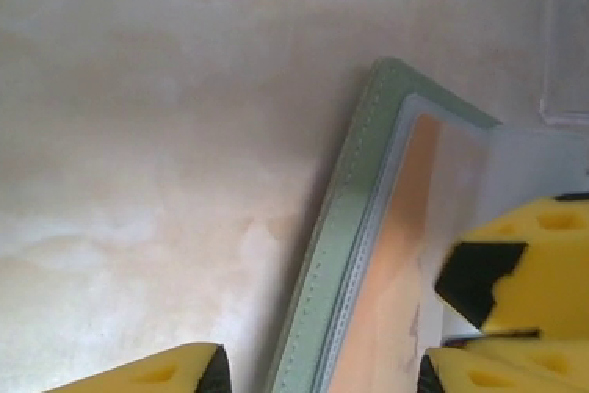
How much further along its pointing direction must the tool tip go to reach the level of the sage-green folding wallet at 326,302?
5.4 centimetres
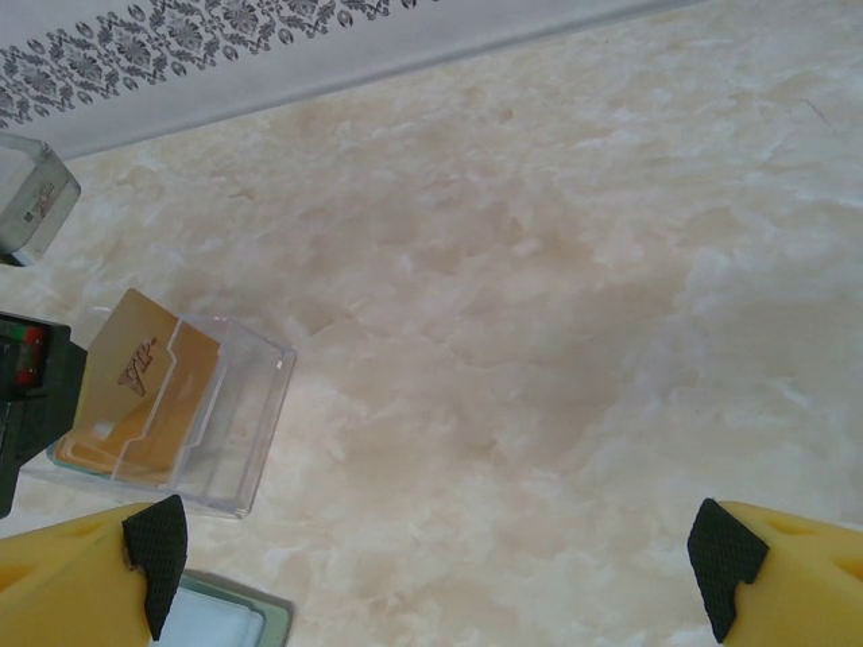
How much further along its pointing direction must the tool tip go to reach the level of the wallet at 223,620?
10.8 centimetres
